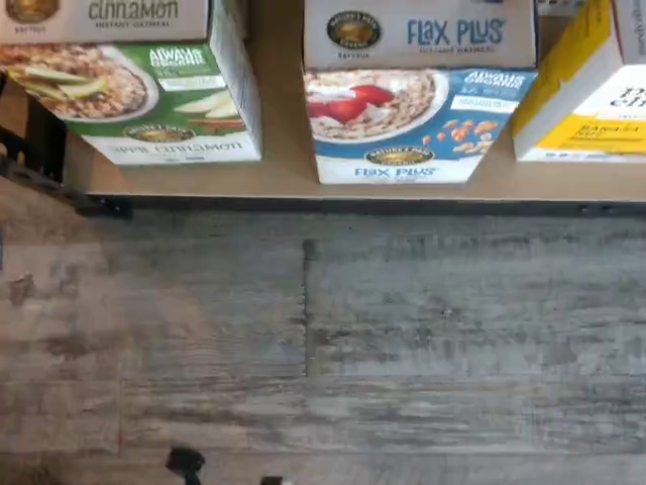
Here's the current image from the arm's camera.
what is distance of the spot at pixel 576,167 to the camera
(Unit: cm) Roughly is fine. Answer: 52 cm
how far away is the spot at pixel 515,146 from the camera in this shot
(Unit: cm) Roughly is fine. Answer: 52 cm
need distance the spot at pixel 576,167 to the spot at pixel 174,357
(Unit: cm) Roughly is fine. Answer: 40 cm
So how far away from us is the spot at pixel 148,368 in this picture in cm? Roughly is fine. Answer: 58 cm
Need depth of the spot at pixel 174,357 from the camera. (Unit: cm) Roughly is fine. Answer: 59 cm
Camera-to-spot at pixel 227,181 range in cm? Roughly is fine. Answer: 52 cm
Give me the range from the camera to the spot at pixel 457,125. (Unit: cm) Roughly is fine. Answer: 39 cm
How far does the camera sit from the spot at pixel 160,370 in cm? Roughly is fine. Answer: 58 cm
